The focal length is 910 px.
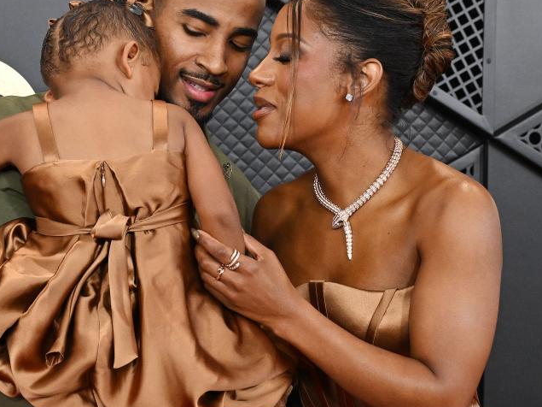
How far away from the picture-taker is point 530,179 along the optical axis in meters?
2.71

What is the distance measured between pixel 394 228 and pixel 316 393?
0.35 m

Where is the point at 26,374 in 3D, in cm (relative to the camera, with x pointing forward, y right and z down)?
(139, -38, 26)

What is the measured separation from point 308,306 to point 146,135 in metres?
0.40

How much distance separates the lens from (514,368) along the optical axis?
8.90 feet

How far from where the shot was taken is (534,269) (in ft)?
8.87

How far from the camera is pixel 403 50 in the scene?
1.77m

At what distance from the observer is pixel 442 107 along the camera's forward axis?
265cm

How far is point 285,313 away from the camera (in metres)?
1.54

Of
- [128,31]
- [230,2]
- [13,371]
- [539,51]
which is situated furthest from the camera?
[539,51]

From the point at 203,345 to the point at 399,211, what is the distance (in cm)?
46

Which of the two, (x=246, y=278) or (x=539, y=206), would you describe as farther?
(x=539, y=206)

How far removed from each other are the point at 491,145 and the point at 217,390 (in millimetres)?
1500

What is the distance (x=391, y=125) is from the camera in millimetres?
1814

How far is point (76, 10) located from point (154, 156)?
1.18ft

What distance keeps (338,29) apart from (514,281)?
4.09 ft

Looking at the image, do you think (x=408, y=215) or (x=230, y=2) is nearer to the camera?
(x=408, y=215)

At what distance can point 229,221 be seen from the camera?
155 cm

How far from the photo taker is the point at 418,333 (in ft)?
5.14

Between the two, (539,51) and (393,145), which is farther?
(539,51)

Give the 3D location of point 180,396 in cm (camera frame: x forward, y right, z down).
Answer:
(143, -14, 30)

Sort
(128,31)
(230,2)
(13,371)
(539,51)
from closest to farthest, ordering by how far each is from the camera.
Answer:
(13,371)
(128,31)
(230,2)
(539,51)

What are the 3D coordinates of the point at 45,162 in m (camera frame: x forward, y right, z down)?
(1.50, -0.37, -0.07)
